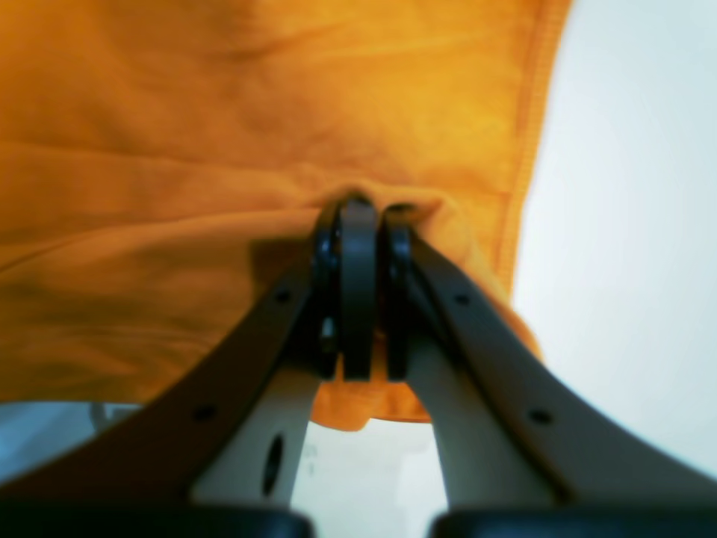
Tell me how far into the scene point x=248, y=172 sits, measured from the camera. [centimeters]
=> 13.9
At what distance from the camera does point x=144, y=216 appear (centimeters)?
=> 13.9
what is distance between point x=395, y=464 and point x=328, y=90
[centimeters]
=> 14.5
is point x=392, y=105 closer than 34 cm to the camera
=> Yes
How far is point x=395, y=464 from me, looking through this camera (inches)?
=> 6.6
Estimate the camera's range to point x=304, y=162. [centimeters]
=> 14.0
